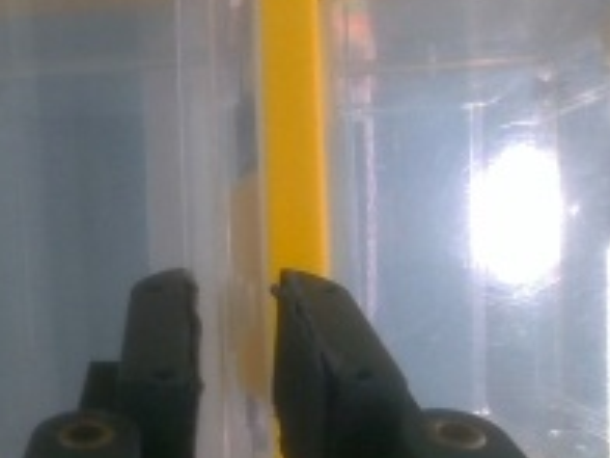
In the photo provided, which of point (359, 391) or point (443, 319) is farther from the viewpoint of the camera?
point (443, 319)

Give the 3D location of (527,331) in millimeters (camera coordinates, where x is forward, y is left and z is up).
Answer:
(201, -60, -29)

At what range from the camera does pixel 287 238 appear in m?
0.101

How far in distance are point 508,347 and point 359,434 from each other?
139mm

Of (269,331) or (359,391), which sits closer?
(359,391)

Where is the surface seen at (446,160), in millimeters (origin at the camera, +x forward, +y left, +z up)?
(196, -37, 18)

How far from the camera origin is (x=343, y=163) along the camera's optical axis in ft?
0.653

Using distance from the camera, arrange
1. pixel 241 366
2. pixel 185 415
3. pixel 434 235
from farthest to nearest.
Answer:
pixel 434 235 → pixel 241 366 → pixel 185 415

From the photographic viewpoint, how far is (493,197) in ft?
0.650

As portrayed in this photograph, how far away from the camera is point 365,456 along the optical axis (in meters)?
0.073

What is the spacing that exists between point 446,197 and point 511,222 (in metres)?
0.019

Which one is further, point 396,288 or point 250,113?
point 396,288

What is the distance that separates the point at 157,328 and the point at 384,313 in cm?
13.0

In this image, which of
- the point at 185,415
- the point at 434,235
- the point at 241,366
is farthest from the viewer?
the point at 434,235

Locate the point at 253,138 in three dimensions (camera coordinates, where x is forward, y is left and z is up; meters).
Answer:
(0.094, 0.007, 0.012)

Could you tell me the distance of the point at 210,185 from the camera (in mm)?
92

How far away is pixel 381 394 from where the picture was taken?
72mm

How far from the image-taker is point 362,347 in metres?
0.078

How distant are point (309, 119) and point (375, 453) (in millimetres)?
66

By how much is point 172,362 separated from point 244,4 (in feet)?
0.162

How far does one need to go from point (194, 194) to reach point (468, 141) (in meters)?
0.121

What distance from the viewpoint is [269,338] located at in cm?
9.3

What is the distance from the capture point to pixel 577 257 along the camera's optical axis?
0.200 meters
